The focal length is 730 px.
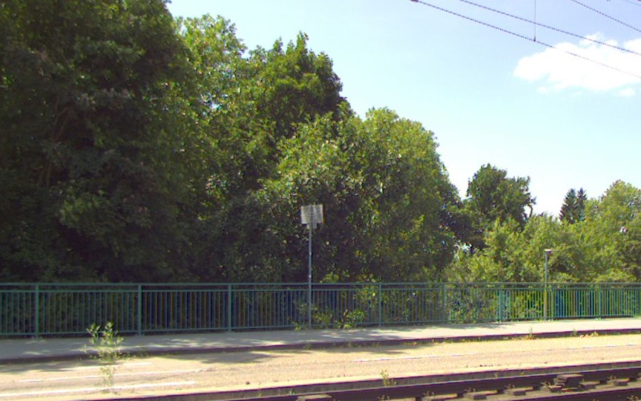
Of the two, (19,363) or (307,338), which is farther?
(307,338)

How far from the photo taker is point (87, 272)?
67.3 ft

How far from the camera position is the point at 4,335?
58.0 ft

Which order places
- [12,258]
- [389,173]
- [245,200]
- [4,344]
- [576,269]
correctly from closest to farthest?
[4,344] < [12,258] < [245,200] < [389,173] < [576,269]

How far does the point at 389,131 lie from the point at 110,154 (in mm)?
9462

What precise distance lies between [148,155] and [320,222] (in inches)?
214

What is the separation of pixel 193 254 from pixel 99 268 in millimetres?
2957

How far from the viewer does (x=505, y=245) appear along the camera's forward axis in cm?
5579

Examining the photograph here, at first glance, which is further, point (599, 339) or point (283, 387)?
point (599, 339)

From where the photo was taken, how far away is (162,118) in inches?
957

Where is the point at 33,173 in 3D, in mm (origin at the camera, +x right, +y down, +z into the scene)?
(-8560, -729, 22926)

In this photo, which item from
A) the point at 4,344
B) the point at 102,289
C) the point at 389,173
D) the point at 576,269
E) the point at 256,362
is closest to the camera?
the point at 256,362

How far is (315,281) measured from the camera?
929 inches

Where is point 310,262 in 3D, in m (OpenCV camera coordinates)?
(-0.28, 1.85, 22.53)

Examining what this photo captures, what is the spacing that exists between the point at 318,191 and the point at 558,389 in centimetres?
1570

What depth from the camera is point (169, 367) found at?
40.2 ft

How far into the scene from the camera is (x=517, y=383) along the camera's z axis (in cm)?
936

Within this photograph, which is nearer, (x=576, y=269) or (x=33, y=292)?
(x=33, y=292)

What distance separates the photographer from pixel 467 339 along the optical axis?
17.4 m

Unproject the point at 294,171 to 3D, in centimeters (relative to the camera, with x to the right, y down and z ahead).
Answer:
(-75, -84, 2290)

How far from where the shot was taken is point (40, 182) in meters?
24.2

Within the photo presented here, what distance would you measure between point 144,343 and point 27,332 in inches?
165

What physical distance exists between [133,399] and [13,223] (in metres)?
14.7
